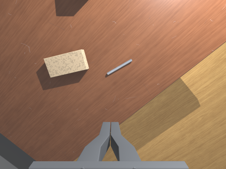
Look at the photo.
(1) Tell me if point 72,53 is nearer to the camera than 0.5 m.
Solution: Yes
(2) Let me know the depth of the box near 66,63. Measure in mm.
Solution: 314
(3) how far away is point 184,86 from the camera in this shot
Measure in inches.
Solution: 45.8
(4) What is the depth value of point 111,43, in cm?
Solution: 32.0
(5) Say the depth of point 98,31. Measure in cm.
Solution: 31.3
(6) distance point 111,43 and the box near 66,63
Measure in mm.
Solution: 128
